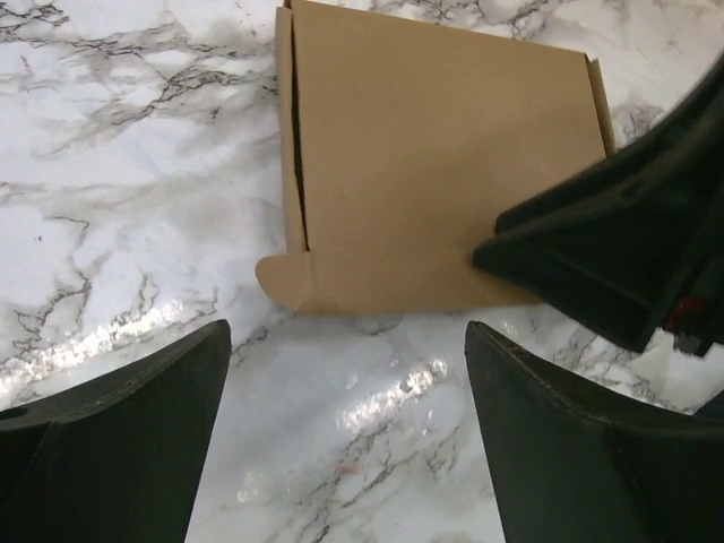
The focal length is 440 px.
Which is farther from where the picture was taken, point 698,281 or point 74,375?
point 74,375

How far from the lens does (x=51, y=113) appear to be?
0.205 m

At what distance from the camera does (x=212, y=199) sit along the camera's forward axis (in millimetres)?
222

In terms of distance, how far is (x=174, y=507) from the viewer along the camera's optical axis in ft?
0.354

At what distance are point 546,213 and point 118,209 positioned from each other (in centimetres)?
20.3

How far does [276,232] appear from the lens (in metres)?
0.230

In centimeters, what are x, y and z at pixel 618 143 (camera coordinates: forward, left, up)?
(32.4, -18.7, 9.9)

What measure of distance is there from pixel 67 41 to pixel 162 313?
5.52 inches

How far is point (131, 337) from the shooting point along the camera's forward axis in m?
0.201

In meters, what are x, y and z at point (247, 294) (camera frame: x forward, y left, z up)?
(0.220, 0.059, -0.009)

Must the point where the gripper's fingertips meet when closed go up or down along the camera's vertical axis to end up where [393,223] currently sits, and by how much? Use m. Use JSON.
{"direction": "up", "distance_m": 0.045}

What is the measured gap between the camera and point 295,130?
213 mm

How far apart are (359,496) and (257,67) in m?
0.233

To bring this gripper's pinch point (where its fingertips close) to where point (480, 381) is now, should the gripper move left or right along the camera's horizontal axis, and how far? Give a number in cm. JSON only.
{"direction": "right", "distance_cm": 4.1}

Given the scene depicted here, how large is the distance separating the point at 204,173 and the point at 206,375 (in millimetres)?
129

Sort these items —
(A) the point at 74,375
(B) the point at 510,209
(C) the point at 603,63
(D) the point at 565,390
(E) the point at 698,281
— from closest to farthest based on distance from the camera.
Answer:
(D) the point at 565,390
(E) the point at 698,281
(A) the point at 74,375
(B) the point at 510,209
(C) the point at 603,63

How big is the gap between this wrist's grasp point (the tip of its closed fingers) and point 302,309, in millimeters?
50

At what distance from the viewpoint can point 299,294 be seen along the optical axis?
19.4 centimetres

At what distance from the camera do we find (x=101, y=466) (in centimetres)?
7.8

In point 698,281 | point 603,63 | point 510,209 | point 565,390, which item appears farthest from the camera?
point 603,63

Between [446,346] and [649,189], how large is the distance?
0.448ft

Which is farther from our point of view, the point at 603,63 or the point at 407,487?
the point at 603,63

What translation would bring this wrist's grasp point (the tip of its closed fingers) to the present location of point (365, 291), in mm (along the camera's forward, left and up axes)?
(55, -7, 12)

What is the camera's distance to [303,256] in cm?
19.7

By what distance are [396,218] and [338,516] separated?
149 millimetres

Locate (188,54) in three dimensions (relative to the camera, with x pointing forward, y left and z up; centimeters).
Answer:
(23.0, 9.3, 11.6)

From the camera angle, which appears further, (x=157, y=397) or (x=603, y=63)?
(x=603, y=63)
